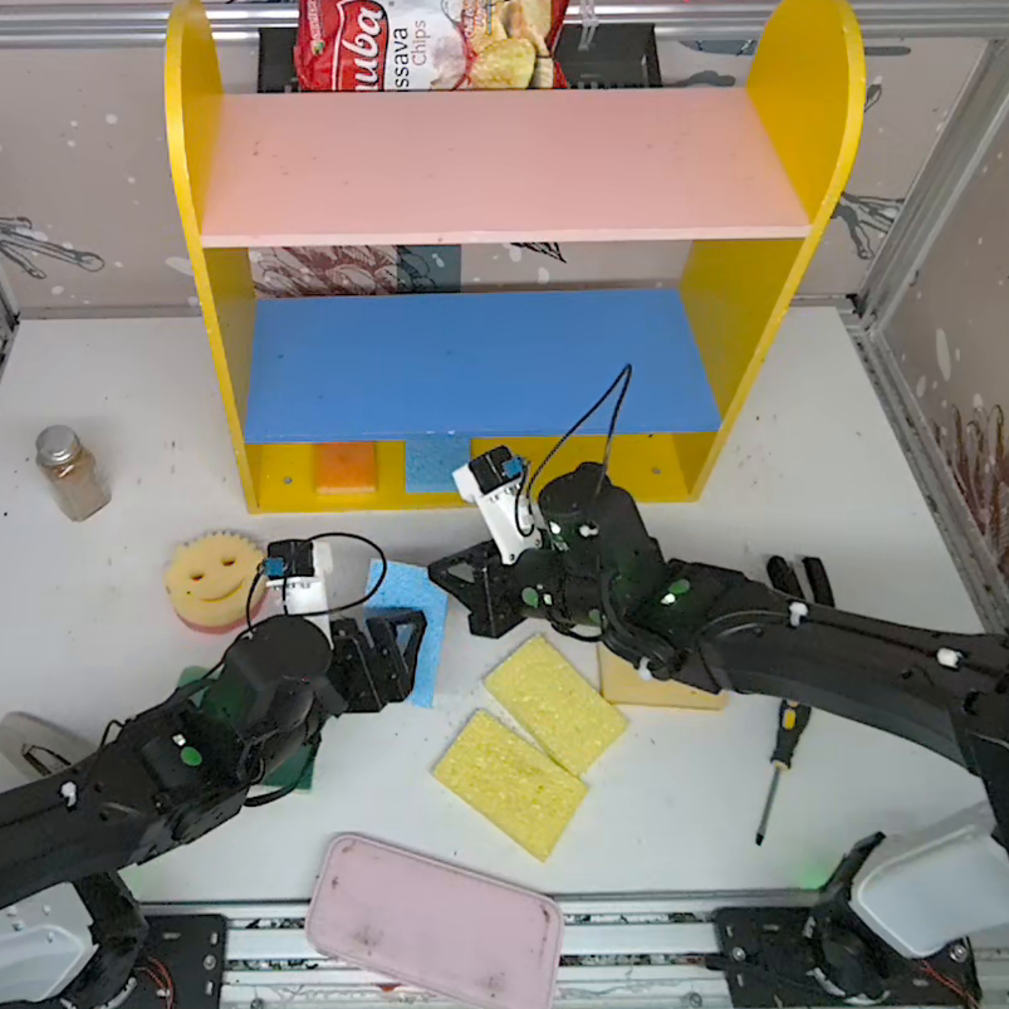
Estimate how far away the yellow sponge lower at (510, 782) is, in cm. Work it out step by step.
Opposite edges: (451, 736), (570, 828)
Actual size ≈ 12.9 cm
Apparent size = sqrt((570 - 451)^2 + (828 - 736)^2) = 150 px
Focal length ≈ 910 px
Distance = focal length * actual size / apparent size = 910 * 12.9 / 150 = 78.3 cm
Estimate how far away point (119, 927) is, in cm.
64.4
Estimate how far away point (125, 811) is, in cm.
55.4
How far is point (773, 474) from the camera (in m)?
1.059
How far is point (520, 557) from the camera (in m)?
0.756
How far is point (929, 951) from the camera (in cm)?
61.3
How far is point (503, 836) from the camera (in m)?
0.812
